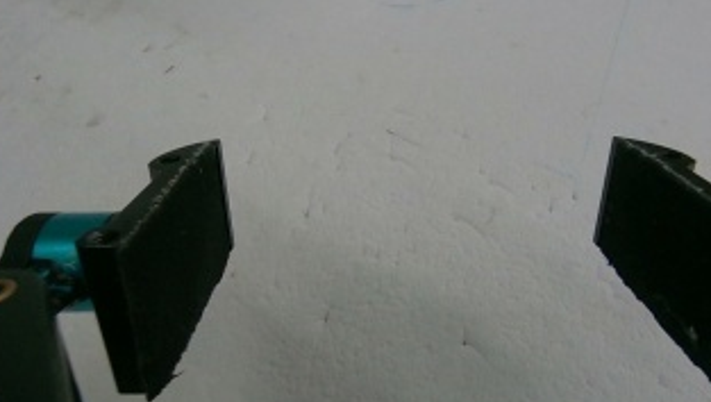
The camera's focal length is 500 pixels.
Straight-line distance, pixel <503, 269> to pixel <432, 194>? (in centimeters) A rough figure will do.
3 centimeters

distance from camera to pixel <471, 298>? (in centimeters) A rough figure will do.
14 centimeters

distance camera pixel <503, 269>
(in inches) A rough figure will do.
6 inches

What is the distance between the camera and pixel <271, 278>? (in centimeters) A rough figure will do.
14 centimeters

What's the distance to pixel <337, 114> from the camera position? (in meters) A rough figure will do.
0.17 meters

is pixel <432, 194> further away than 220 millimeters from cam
no

